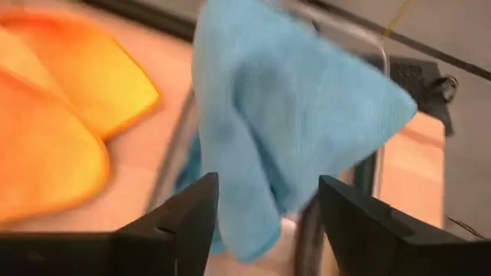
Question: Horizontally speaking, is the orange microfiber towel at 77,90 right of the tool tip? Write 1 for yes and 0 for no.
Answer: 0

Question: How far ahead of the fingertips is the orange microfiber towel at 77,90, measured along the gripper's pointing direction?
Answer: 5.7 inches

